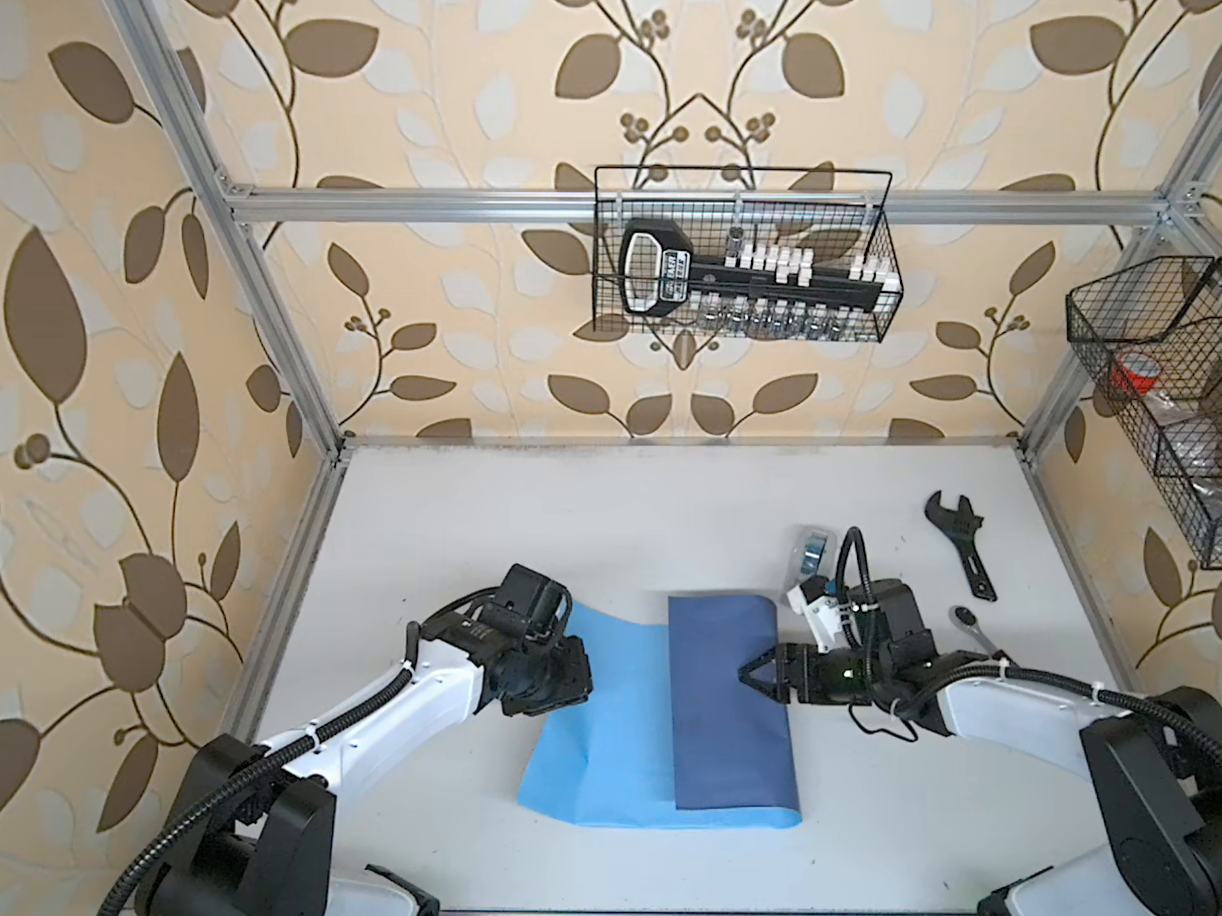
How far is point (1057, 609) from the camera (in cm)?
101.7
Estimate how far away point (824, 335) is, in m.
0.910
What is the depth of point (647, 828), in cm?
84.5
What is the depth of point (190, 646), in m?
0.902
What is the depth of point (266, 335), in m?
1.074
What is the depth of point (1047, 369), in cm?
114.8
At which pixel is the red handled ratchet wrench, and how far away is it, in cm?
(963, 616), 100.2 cm
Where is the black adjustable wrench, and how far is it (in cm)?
(960, 522), 111.0 cm
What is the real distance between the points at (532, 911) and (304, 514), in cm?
73.8
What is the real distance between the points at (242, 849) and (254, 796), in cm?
3.4
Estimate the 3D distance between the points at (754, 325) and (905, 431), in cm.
47.7
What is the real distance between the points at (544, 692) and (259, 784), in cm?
32.1
